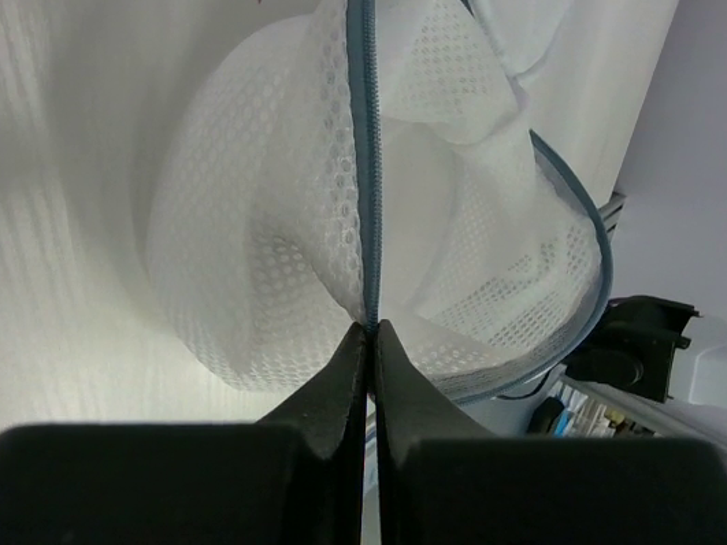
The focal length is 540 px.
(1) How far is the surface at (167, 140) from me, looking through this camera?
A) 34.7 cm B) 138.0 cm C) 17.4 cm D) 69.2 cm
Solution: C) 17.4 cm
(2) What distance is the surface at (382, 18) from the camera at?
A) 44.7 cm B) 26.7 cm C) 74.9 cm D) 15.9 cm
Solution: D) 15.9 cm
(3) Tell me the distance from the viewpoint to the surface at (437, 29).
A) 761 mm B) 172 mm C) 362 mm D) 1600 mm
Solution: B) 172 mm
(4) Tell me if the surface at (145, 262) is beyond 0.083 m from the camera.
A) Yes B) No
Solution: A) Yes
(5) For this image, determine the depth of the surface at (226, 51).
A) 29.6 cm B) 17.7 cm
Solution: B) 17.7 cm
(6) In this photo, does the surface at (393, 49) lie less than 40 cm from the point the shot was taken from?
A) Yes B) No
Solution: A) Yes
